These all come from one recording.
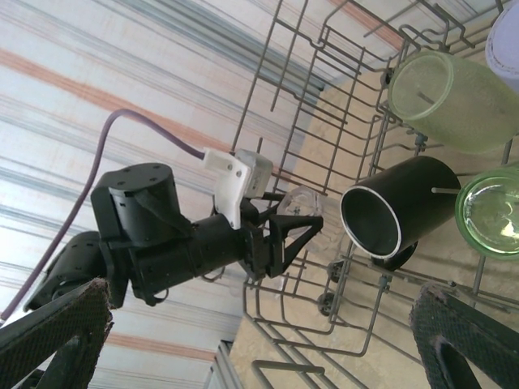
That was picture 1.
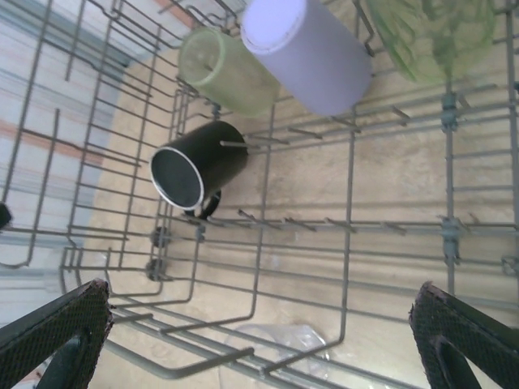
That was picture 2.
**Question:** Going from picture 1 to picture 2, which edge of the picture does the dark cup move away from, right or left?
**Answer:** right

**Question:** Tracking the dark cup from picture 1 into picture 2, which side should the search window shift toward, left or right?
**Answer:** left

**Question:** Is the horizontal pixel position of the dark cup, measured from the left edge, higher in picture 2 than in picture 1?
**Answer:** no

